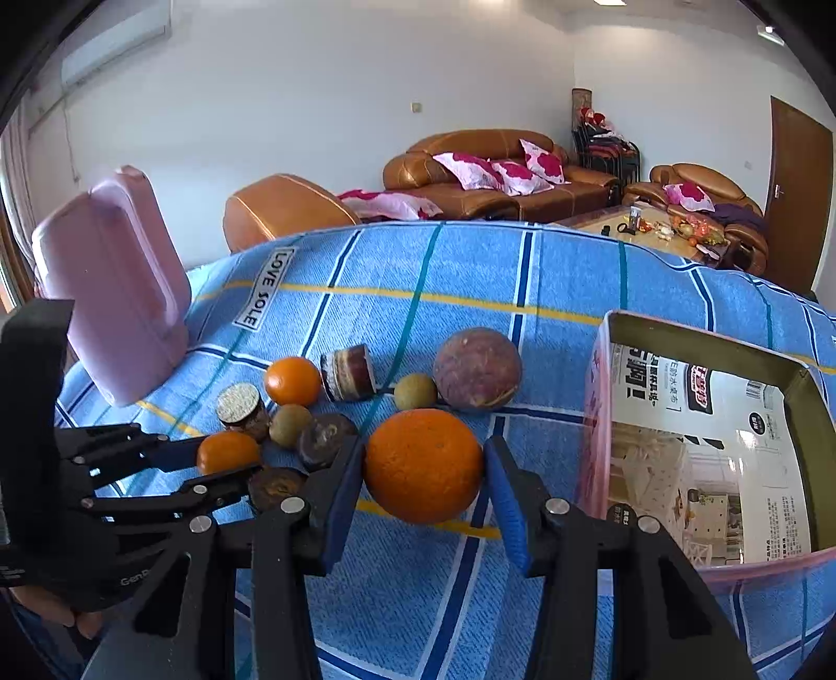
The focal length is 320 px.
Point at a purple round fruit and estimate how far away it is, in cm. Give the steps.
Location: (478, 368)
Edges: (432, 369), (522, 369)
Size in pixels = 522 - 432 = 90 px
Real size ≈ 5.0 cm
Depth = focal length · real size / size in pixels = 320 · 5.0 / 90 = 17.8 cm
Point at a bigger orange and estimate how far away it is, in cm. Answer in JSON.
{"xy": [423, 465], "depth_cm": 10.3}
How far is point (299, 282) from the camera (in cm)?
27.4
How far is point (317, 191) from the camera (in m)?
0.954
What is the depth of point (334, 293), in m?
0.261
